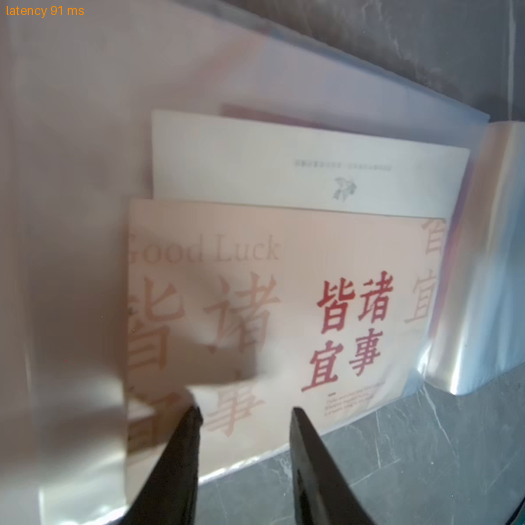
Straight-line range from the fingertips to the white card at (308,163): 83mm.
